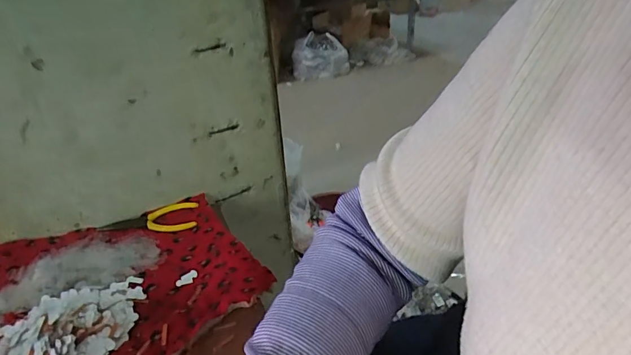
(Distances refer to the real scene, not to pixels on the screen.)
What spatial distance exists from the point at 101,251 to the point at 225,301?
6.87 inches

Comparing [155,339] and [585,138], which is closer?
[585,138]

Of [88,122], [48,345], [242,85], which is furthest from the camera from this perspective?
[242,85]

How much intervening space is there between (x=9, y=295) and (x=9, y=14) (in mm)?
278

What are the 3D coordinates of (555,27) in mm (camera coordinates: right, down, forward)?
(124, -77, 228)

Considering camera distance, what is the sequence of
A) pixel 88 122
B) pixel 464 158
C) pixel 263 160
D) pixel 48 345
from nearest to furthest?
pixel 464 158 → pixel 48 345 → pixel 88 122 → pixel 263 160

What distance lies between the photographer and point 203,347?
1.319 ft

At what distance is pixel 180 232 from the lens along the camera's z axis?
1.790 ft

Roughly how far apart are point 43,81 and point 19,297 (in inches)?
8.80

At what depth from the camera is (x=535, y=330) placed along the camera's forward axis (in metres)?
0.23

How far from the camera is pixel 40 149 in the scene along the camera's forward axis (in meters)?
0.49

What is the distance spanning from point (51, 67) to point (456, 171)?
411 millimetres

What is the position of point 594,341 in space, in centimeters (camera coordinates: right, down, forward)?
(13.1, 7.7, 20.8)

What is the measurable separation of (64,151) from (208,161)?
16.7 cm

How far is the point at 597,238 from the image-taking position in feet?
0.69

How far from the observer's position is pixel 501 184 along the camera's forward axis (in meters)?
0.26

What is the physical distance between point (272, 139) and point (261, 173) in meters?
0.05

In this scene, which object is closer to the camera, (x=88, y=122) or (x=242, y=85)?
(x=88, y=122)

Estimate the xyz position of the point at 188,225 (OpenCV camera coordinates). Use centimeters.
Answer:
(-16.1, 6.0, 55.6)

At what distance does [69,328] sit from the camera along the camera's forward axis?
40.5 cm

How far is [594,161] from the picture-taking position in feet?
0.70

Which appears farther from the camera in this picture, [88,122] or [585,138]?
[88,122]

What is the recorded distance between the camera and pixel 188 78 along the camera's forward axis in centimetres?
52.5
